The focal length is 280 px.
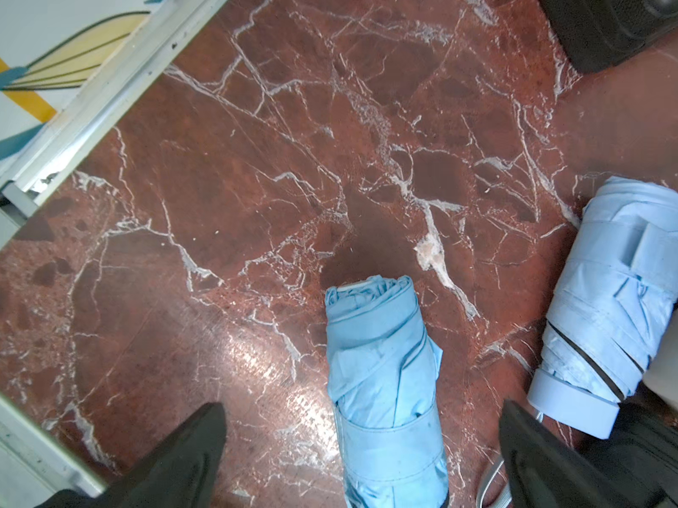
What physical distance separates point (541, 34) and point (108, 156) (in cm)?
33.1

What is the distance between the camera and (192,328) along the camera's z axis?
0.666ft

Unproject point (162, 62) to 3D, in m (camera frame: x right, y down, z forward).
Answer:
(-0.125, -0.128, 0.213)

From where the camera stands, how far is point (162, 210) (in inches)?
8.14

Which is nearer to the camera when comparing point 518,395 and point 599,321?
point 599,321

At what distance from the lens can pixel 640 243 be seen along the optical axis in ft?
0.52

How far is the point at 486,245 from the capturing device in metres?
0.20

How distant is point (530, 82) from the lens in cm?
20.8

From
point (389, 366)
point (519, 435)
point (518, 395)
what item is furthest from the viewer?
point (518, 395)

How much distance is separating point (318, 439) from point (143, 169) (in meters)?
0.21

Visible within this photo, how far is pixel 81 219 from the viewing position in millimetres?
207

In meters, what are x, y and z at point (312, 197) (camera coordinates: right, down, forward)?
(-0.018, -0.038, 0.206)

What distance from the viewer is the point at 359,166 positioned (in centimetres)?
20.7

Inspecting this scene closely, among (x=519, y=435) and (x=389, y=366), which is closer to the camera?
(x=519, y=435)

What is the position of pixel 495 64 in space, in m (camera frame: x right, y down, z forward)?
(0.120, -0.136, 0.209)

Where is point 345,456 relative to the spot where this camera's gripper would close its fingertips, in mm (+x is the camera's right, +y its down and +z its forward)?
(-3, 61, 72)

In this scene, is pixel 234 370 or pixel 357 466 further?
pixel 234 370

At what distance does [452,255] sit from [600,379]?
0.12m

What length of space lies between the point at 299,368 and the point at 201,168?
149mm

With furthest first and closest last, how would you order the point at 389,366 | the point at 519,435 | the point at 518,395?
the point at 518,395 → the point at 389,366 → the point at 519,435

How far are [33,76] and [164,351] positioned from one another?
220 millimetres

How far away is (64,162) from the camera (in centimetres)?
21.2

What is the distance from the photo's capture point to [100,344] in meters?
0.20

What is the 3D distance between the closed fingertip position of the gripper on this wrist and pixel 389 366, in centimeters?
5.7

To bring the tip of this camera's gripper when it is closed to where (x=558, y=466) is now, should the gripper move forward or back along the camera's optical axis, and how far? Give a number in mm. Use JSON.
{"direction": "back", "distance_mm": 32}

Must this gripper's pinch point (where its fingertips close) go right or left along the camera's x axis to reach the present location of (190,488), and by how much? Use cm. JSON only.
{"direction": "left", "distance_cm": 4.8}

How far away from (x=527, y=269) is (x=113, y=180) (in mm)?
301
